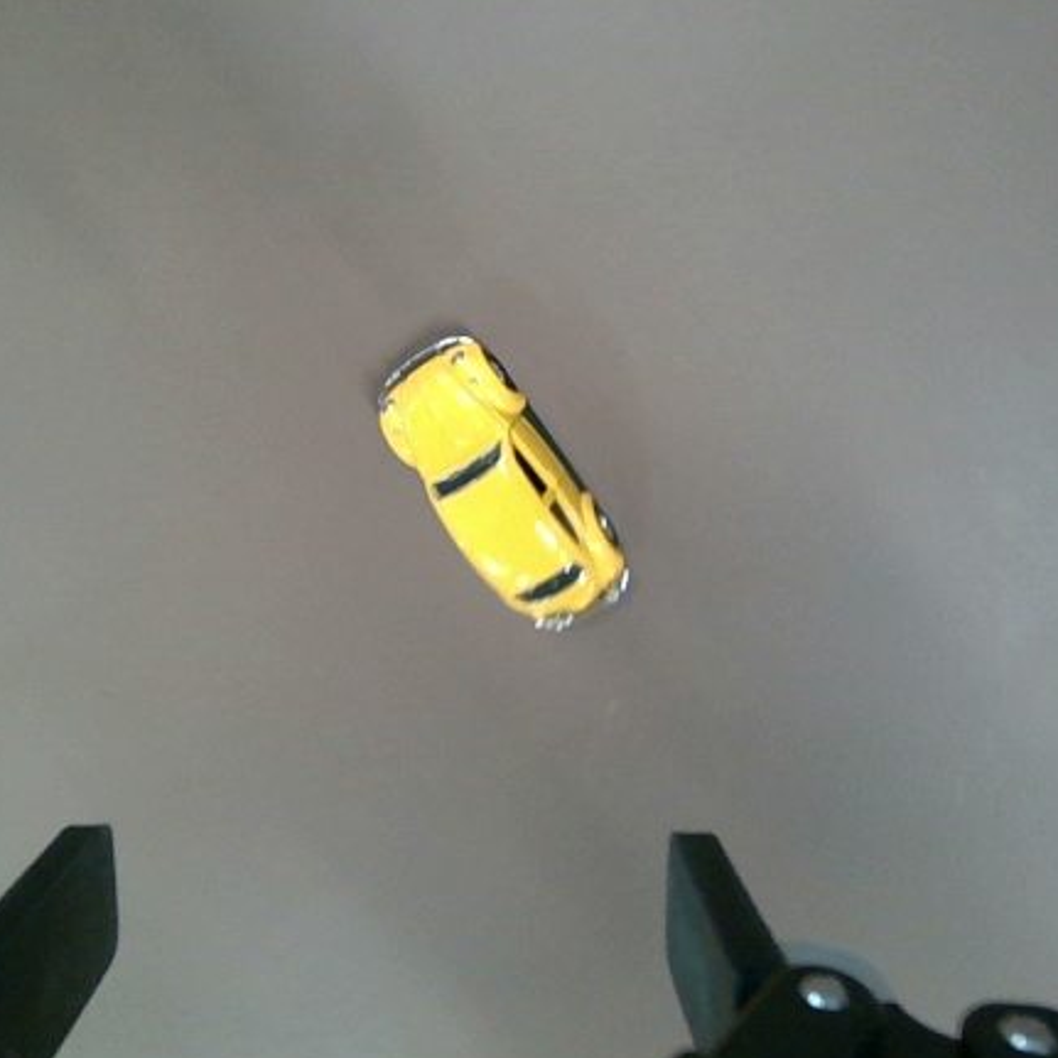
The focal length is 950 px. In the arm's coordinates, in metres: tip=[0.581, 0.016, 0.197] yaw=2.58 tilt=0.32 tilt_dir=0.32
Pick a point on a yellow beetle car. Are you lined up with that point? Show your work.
Yellow beetle car: pixel (514, 504)
Going straight down, the gripper lands at: (526, 513)
Gap right in the image: about -0.004 m
Gap up in the image: about 0.002 m
Image right, in the arm's axes = (cos(yaw), sin(yaw)) = (cos(2.58), sin(2.58)) = (-0.846, 0.533)
Image up, in the arm's axes = (-sin(yaw), cos(yaw)) = (-0.533, -0.846)
Move = gap right * image right + gap up * image up = -0.004 * (-0.846, 0.533) + 0.002 * (-0.533, -0.846) = (0.002, -0.004) m
New position = tip + move = (0.581, 0.016) + (0.002, -0.004) = (0.583, 0.012) m
Length of the move = sqrt(0.002^2 + (-0.004)^2) = 0.004 m
Lined up (within 0.02 m)? 0.004 < 0.02, so yes
